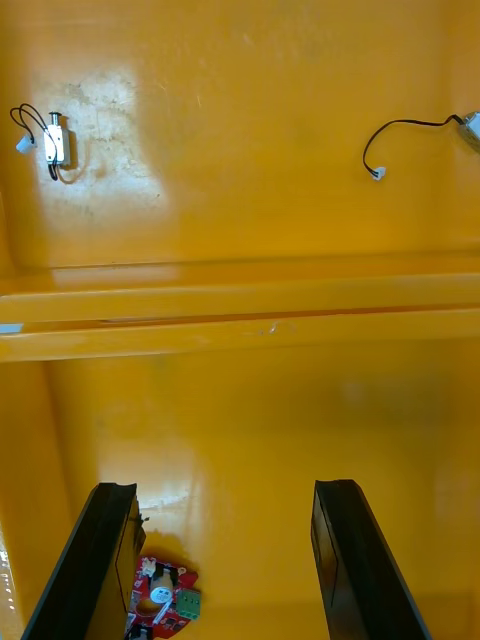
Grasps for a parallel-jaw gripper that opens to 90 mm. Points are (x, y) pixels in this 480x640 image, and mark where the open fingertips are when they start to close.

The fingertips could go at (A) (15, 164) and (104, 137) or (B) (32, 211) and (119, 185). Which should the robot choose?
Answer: A

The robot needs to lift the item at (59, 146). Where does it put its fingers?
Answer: [[46, 81], [68, 196]]

